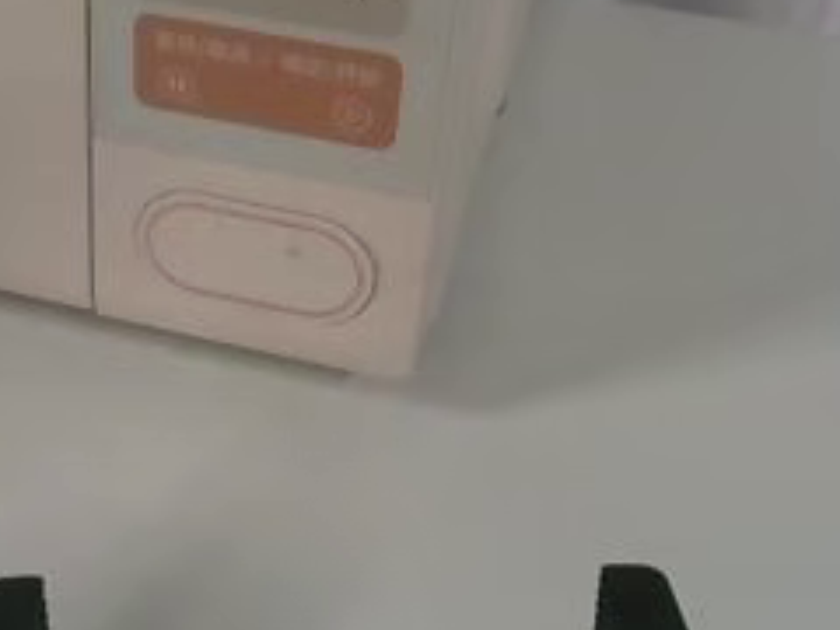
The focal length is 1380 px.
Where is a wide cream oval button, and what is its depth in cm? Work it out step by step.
Location: (260, 253)
Edge pixels: (139, 232), (376, 279)
Size in the image = √((376 − 139)² + (279 − 232)²) = 242 px
True size ≈ 5.7 cm
Distance = focal length × true size / size in the image = 1380 × 5.7 / 242 = 32.5 cm
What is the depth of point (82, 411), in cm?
33.3
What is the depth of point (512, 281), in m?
0.387
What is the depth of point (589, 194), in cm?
42.8
